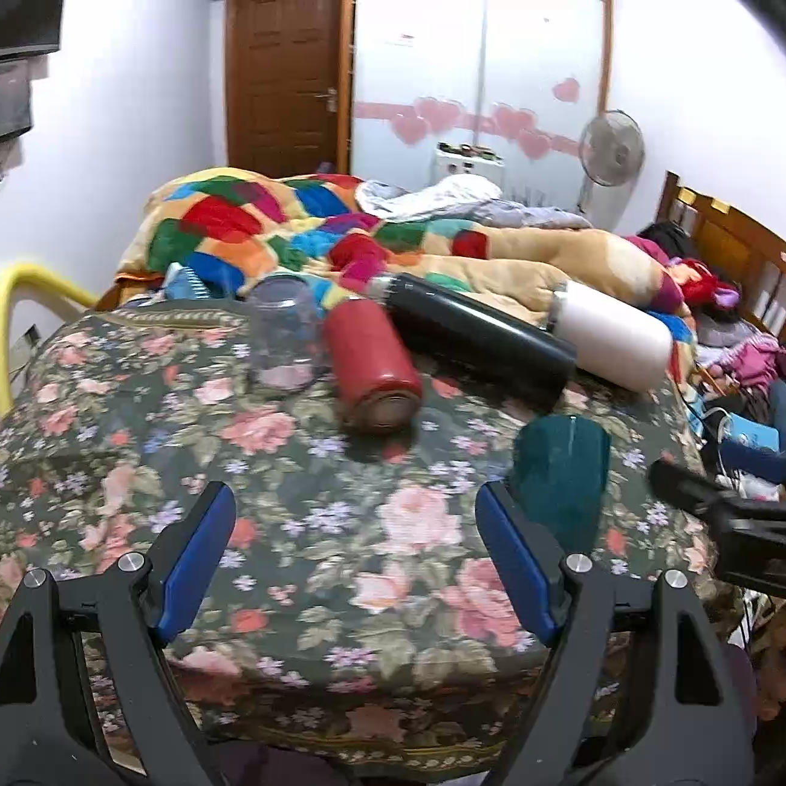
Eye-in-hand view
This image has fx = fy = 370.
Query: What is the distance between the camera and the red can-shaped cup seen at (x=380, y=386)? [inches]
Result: Approximately 9.7 inches.
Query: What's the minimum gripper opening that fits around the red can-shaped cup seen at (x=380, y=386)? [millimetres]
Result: My estimate is 56 millimetres.
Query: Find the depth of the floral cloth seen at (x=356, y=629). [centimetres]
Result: Approximately 18.2 centimetres.
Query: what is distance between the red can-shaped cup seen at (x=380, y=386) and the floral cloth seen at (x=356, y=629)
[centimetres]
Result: 15.5 centimetres or so.
